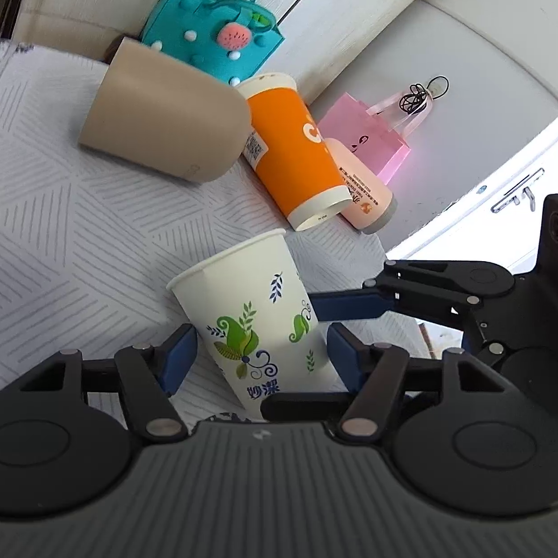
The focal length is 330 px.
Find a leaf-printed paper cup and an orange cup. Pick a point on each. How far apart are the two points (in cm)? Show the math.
Leaf-printed paper cup: at (244, 298), depth ≈ 13.7 cm
Orange cup: at (286, 151), depth ≈ 26.8 cm
Gap in the image plane ≈ 10.7 cm
Depth gap = 26.8 - 13.7 = 13.1 cm
Distance = √(gap in the image plane² + depth gap²) = √(10.7² + 13.1²) = 16.9 cm
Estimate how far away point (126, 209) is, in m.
0.193
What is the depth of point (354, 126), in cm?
95.1
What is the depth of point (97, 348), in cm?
13.9
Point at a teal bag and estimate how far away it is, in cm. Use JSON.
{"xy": [224, 34], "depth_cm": 60.1}
